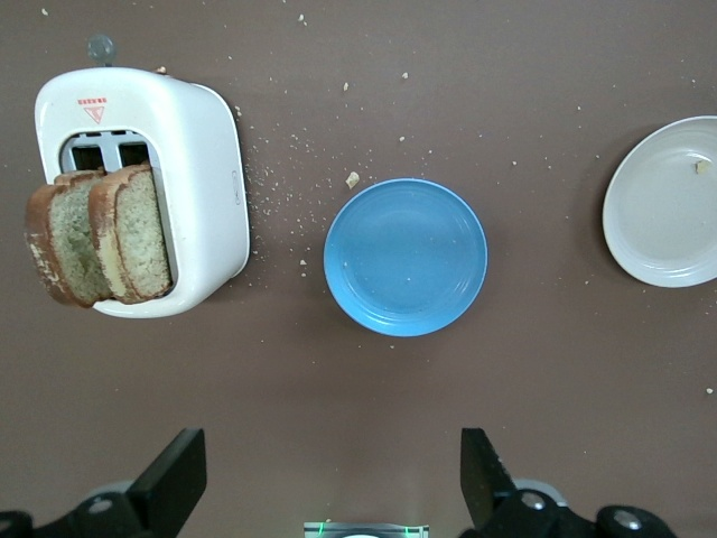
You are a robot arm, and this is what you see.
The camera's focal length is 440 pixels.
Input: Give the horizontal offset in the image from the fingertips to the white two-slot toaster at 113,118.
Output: 7.8 inches to the left
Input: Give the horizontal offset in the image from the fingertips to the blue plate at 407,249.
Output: 2.6 inches to the right
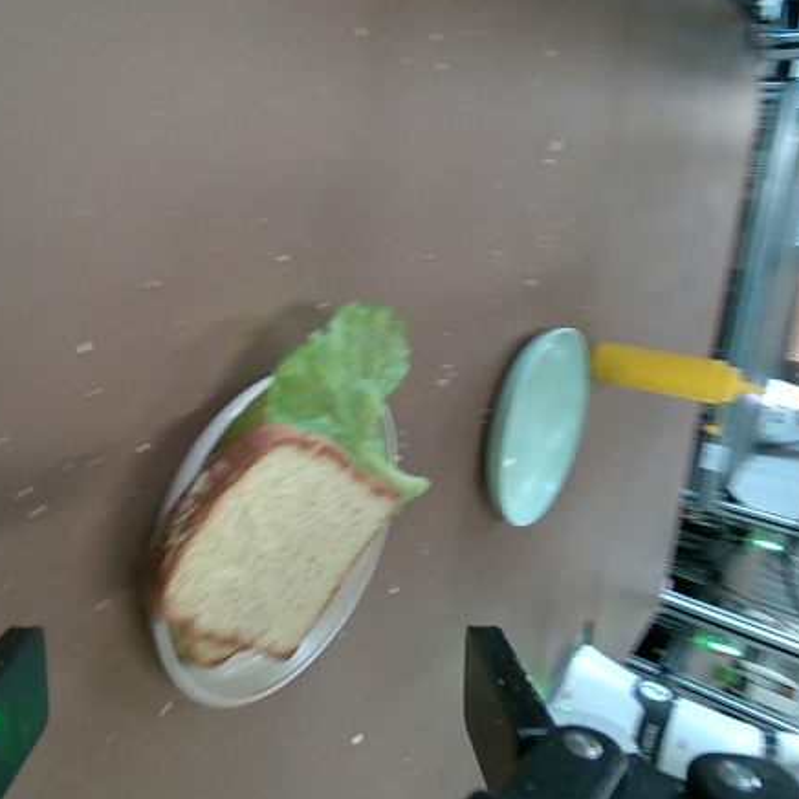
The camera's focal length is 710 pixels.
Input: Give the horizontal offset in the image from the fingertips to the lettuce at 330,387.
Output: 0.9 inches to the right
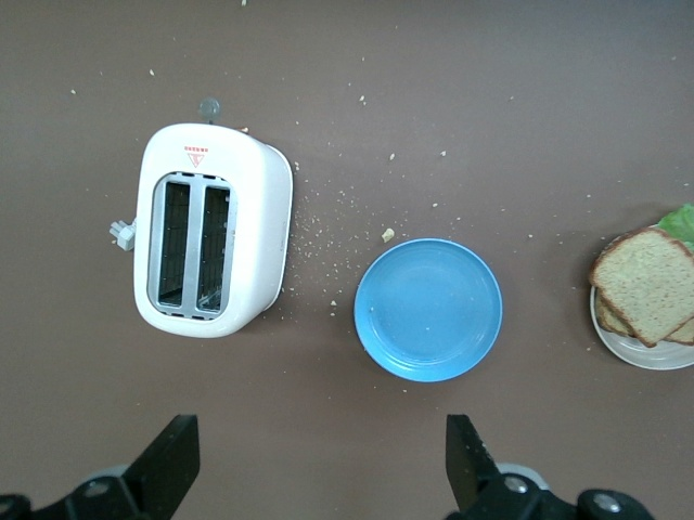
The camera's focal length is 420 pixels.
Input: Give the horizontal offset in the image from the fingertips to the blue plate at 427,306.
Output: 4.6 inches to the right
